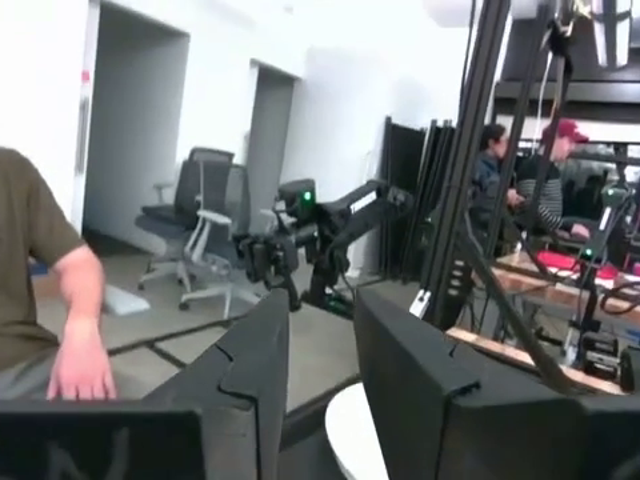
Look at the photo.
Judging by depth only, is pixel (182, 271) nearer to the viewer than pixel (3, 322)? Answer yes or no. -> No
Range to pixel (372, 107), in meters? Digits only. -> 4.25
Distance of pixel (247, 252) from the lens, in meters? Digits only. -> 0.79
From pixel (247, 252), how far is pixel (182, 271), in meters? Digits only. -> 2.19
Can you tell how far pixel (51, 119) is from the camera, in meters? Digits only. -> 2.73
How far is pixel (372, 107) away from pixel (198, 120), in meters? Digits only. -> 1.73
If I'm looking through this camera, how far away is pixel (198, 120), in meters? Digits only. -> 3.43
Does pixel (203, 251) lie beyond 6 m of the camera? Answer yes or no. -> No
